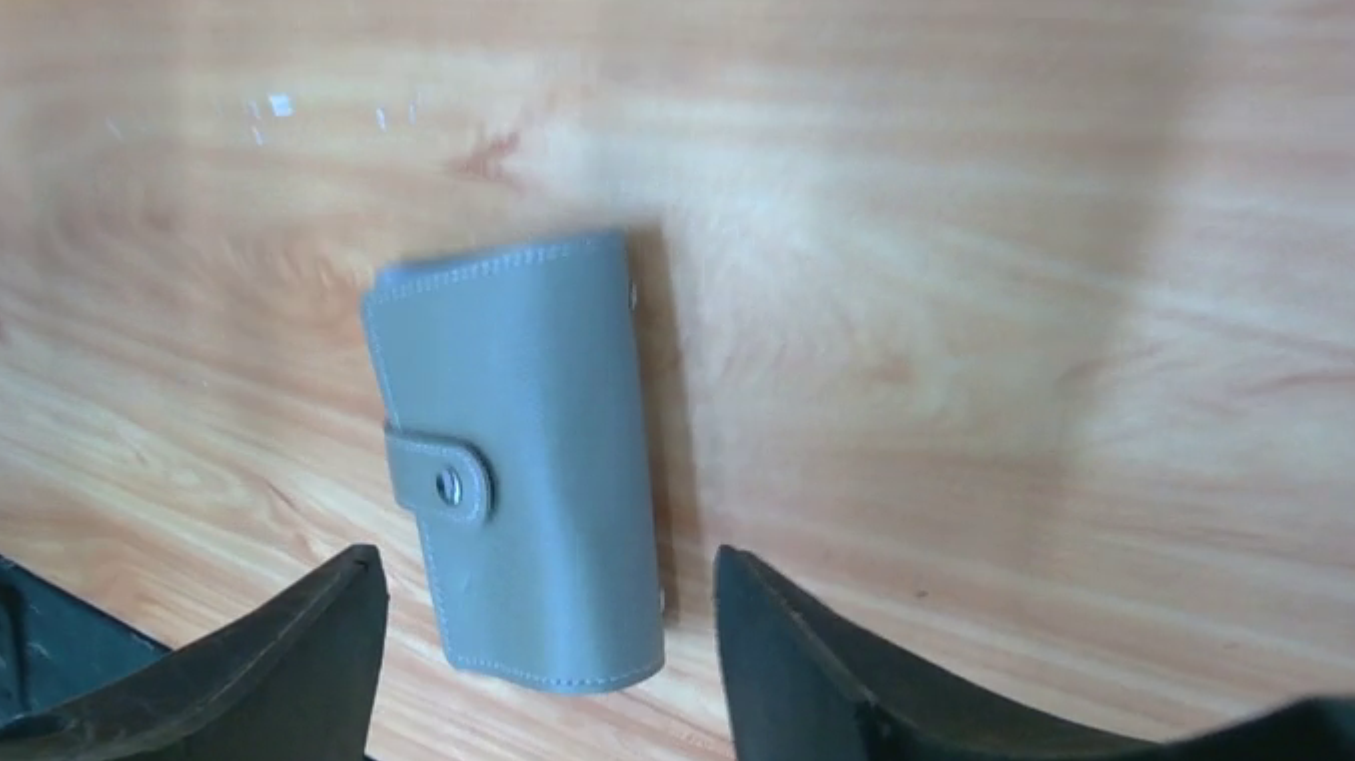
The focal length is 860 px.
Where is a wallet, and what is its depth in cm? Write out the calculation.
Position in the image: (499, 327)
Opposite edges: (489, 251), (557, 691)
Size in pixels = sqrt((557 - 489)**2 + (691 - 251)**2) = 445 px
Real size ~ 10.8 cm
Distance = focal length * real size / size in pixels = 860 * 10.8 / 445 = 20.9 cm
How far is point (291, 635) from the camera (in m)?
0.098
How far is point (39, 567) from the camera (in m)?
0.392
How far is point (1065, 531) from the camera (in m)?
0.170
